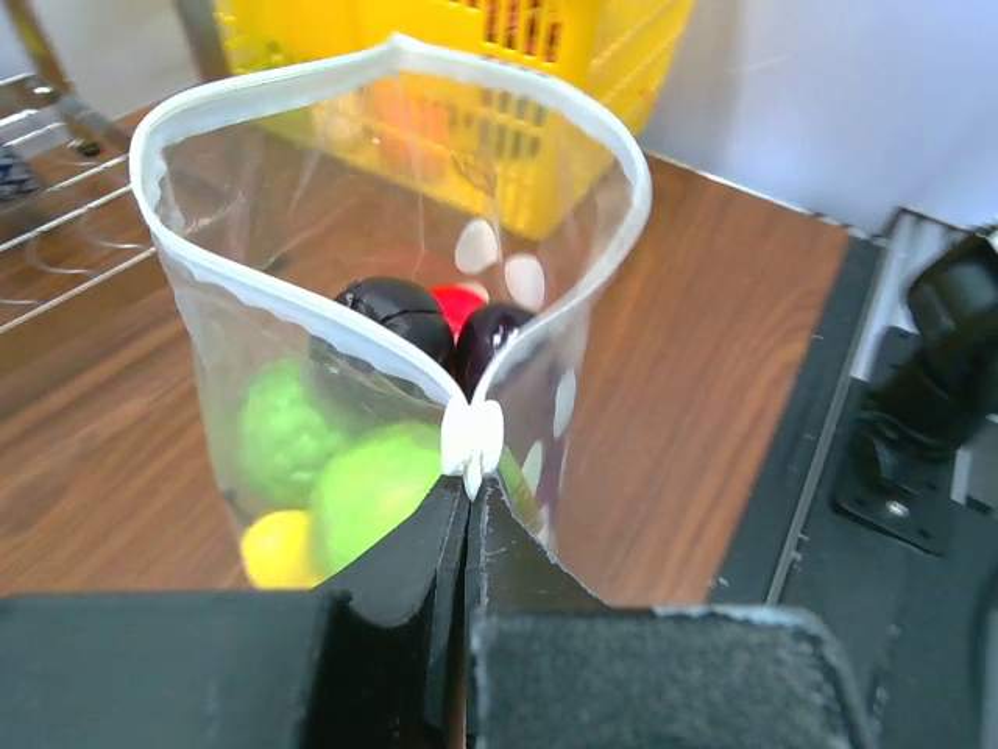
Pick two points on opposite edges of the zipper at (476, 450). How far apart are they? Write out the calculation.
Physical span ≈ 1.2 cm
Edges: (442, 450), (501, 450)
Span in pixels = 501 − 442 = 59 px
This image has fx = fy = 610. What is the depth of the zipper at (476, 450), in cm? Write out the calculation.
Distance = focal length × physical span ÷ span in pixels = 610 × 1.2 ÷ 59 = 12.4 cm
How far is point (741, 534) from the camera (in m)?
0.384
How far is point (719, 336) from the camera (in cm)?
49.4
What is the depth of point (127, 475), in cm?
37.6
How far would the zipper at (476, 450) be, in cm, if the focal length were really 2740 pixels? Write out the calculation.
Distance = focal length × physical span ÷ span in pixels = 2740 × 1.2 ÷ 59 = 55.7 cm
